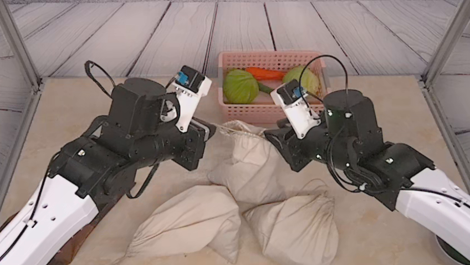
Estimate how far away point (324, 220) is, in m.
0.84
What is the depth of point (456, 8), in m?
1.09
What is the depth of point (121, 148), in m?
0.53
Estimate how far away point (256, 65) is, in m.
1.24
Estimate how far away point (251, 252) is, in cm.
89.3
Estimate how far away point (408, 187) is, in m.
0.53
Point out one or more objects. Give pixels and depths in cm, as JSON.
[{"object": "orange carrot", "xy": [258, 72], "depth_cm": 123.1}]
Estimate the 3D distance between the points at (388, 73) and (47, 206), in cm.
110.4
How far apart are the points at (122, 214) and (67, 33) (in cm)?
52.6
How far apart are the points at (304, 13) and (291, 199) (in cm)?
50.6
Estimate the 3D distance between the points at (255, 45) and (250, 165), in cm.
47.7
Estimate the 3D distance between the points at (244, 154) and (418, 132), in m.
0.59
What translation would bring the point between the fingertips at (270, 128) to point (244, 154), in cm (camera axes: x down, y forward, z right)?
4.7, -0.8, -5.0
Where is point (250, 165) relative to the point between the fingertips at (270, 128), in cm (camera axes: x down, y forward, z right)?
7.2, 1.2, -3.6
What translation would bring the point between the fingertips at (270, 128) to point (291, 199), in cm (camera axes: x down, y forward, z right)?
15.0, 7.8, 5.5
